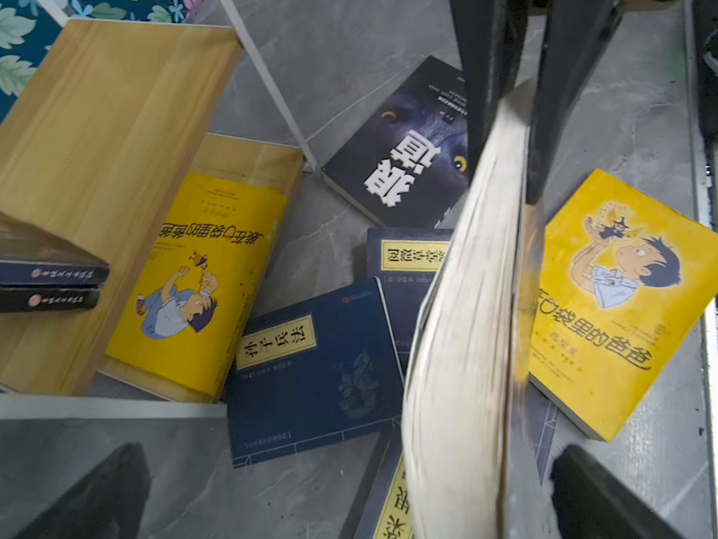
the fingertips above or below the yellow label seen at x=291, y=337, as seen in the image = below
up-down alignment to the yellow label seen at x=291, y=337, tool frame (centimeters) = 19.9 down
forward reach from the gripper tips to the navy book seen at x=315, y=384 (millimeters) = 237
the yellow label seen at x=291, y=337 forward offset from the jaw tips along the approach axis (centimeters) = 27.5
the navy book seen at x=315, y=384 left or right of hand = left
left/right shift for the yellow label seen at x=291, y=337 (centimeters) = 6.7 left
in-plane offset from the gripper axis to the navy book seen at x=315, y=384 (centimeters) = 3.9 left / 22.1 down
